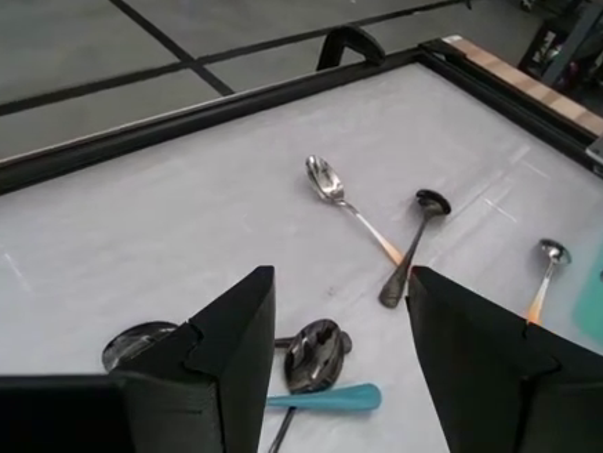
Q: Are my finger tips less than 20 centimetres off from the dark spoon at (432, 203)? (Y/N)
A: N
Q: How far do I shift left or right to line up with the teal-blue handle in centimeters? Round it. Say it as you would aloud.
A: three centimetres right
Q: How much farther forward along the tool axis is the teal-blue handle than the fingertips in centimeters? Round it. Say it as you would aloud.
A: fourteen centimetres
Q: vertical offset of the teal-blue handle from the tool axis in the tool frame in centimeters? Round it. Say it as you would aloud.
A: sixteen centimetres down
